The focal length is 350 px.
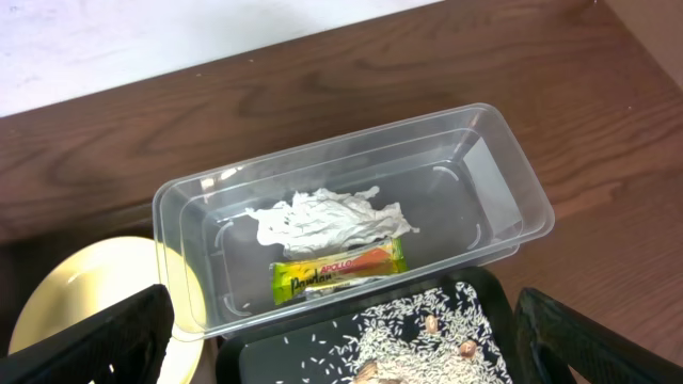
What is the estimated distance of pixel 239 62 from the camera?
476mm

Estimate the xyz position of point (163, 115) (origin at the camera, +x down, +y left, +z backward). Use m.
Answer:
(-0.096, 0.224, -0.442)

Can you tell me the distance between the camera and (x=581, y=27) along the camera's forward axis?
51.1cm

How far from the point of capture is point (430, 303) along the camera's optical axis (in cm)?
35.7

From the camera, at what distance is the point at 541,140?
17.26 inches

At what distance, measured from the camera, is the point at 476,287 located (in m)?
0.36

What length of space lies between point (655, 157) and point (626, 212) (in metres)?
0.09

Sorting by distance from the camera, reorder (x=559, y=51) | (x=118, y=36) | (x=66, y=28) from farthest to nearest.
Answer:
(x=559, y=51)
(x=118, y=36)
(x=66, y=28)

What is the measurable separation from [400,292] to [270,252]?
0.470 feet

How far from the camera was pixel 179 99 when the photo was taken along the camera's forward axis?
45.1 centimetres

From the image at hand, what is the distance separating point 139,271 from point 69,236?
0.320 feet

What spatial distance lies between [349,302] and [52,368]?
1.043ft

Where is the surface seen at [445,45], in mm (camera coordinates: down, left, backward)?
(-208, -153, -493)

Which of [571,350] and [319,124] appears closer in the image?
[571,350]

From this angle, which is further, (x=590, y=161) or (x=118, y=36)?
(x=590, y=161)

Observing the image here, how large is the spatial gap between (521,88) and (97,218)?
0.55 meters

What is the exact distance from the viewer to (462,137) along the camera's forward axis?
36.5 centimetres

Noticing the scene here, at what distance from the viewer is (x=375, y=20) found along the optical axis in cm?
50.8

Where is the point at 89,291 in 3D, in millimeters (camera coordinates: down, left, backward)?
(105, 259, -356)

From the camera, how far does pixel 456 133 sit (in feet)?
1.18

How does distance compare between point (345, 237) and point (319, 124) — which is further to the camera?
point (319, 124)

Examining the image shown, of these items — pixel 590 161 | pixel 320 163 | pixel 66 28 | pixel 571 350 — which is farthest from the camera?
pixel 590 161

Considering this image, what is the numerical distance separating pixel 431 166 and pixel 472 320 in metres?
0.17
